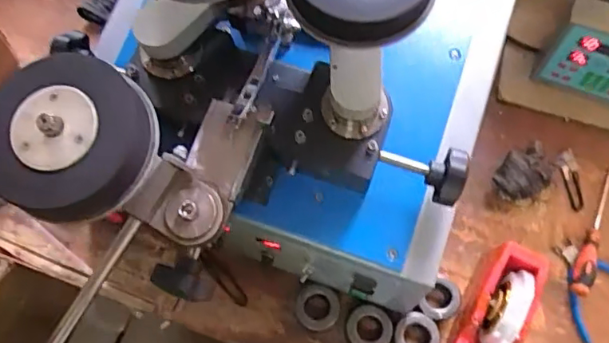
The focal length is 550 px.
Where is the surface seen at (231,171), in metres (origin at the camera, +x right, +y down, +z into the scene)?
(-0.074, 0.000, 0.551)

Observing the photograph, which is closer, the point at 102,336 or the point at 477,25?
the point at 477,25

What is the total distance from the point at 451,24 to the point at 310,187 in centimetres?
28.0

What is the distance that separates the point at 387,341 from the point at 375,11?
1.560ft

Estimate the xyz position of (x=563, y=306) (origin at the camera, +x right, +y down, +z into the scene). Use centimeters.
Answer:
(36.9, 19.3, 78.6)

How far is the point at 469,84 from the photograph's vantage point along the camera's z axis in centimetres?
69.2

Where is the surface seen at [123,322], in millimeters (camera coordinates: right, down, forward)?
(-423, 353, 1275)

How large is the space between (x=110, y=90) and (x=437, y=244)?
384 millimetres

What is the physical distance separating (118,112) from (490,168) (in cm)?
61.7

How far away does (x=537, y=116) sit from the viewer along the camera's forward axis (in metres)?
0.91

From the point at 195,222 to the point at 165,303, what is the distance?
316 millimetres

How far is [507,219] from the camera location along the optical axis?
833 millimetres

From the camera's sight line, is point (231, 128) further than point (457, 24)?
No

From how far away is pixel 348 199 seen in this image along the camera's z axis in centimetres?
63.2

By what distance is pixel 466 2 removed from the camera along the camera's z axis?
0.70m

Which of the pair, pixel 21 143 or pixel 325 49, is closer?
pixel 21 143

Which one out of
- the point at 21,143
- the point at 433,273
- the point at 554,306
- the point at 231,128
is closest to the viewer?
the point at 21,143

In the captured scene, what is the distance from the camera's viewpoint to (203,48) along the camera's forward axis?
0.62m

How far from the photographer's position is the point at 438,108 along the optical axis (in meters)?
0.69

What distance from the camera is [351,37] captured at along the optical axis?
47.9 cm

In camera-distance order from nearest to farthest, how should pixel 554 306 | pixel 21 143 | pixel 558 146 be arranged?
pixel 21 143, pixel 554 306, pixel 558 146

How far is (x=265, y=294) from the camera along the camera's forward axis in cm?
76.7

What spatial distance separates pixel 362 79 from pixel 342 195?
144mm
